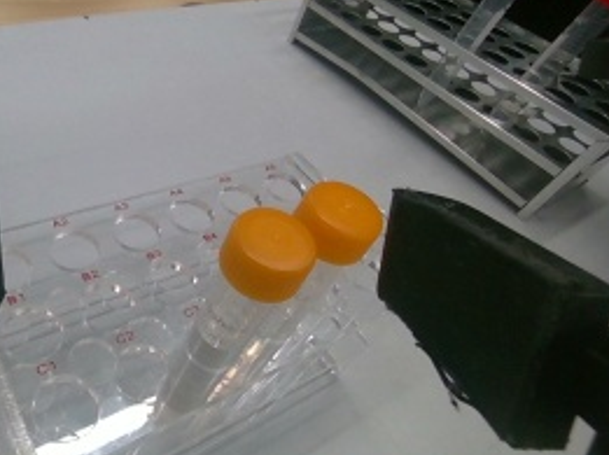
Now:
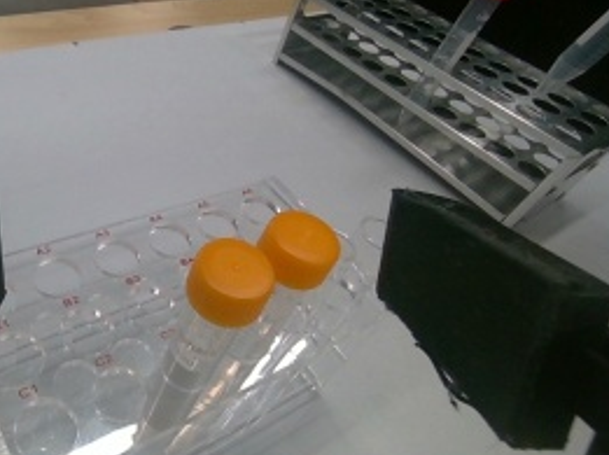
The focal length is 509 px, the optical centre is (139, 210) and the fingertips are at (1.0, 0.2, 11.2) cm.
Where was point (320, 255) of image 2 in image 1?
[361, 228]
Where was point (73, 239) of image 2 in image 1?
[91, 211]
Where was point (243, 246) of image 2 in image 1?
[282, 216]
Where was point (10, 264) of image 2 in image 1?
[25, 238]
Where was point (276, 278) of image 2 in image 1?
[317, 251]
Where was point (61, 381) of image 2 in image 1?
[76, 359]
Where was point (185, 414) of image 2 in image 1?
[206, 395]
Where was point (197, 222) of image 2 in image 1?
[219, 197]
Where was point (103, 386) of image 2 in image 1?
[123, 364]
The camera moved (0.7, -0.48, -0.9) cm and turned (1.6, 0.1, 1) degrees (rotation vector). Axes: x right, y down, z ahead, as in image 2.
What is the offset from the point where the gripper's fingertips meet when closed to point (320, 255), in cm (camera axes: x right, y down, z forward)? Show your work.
In image 1: (361, 228)
Lens distortion: small
With the camera's turn undone = (361, 228) rotated by (-1.6, -0.1, -1) degrees = (361, 238)
Disparity in x = 361 − 320 = 41 px
Pixels from centre = 361 − 139 = 222 px
Depth = (focal length × move right − pixels from centre × move ahead) / disparity = (509 × 0.7 − 222 × (-0.9)) / 41 = (356.3 − (-199.8)) / 41 = 556.1 / 41 = 13.6 cm
Right of the camera = (x − centre x) × depth / focal length = (320 − 139) × 13.6 / 509 = 4.8 cm
Down from the camera = (y − centre y) × depth / focal length = (255 − 210) × 13.6 / 509 = 1.2 cm
From the fingertips = (right, down, depth) − fingertips = (4.8, 1.2, 13.6) − (1.0, 0.2, 11.2) = (3.8, 1.0, 2.4) cm
Between the fingers? no
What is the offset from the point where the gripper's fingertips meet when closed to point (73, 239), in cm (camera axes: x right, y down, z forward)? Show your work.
In image 1: (91, 211)
Lens distortion: small
With the camera's turn undone = (91, 211) rotated by (-1.6, -0.1, -1) degrees = (90, 226)
Disparity in x = 90 − 73 = 17 px
Pixels from centre = 90 − 139 = -49 px
Depth = (focal length × move right − pixels from centre × move ahead) / disparity = (509 × 0.7 − (-49) × (-0.9)) / 17 = (356.3 − 44.1) / 17 = 312.2 / 17 = 18.4 cm
Right of the camera = (x − centre x) × depth / focal length = (73 − 139) × 18.4 / 509 = -2.4 cm
Down from the camera = (y − centre y) × depth / focal length = (239 − 210) × 18.4 / 509 = 1.0 cm
From the fingertips = (right, down, depth) − fingertips = (-2.4, 1.0, 18.4) − (1.0, 0.2, 11.2) = (-3.4, 0.8, 7.2) cm
Between the fingers? no
